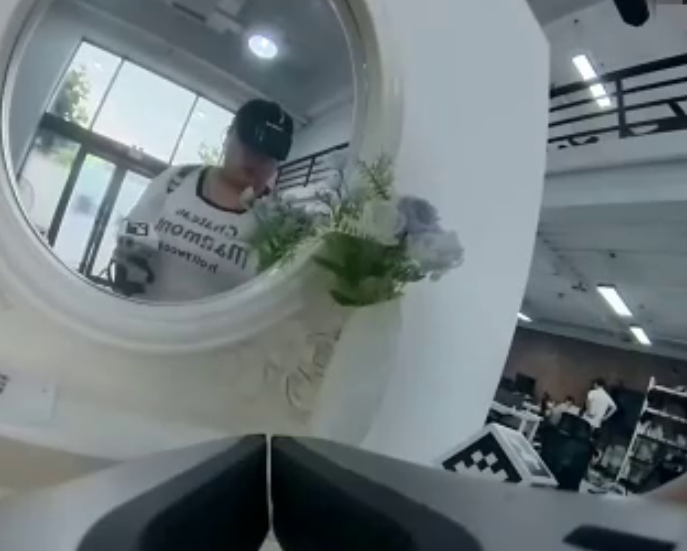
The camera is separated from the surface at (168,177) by 338 millimeters.
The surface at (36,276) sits 231 millimeters from the camera.
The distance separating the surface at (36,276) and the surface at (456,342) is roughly 686 millimeters.
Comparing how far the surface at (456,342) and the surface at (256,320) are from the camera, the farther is the surface at (456,342).
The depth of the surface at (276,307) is 385 millimeters.
